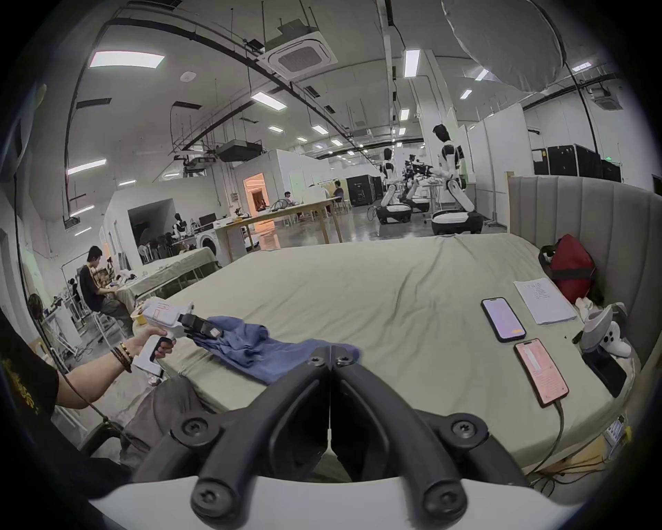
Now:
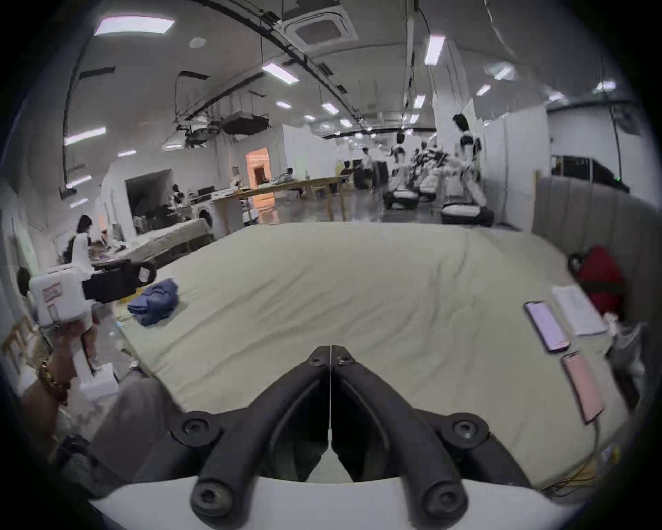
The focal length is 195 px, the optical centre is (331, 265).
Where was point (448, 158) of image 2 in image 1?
[432, 170]
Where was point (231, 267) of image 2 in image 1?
[236, 291]
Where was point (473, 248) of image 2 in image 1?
[444, 256]
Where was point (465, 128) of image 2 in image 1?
[446, 138]
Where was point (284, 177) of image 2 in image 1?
[281, 202]
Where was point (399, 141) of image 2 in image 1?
[387, 157]
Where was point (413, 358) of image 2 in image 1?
[368, 349]
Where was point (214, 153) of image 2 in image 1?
[212, 181]
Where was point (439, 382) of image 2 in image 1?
[385, 366]
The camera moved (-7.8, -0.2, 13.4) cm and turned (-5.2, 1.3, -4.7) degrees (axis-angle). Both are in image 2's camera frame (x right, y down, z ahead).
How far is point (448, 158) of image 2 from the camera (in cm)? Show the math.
In image 1: (432, 170)
Lens distortion: too large to triangulate
Depth by eye ≈ 176.5 cm
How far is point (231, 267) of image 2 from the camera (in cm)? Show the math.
In image 1: (236, 291)
Lens distortion: too large to triangulate
Depth by eye ≈ 71.8 cm
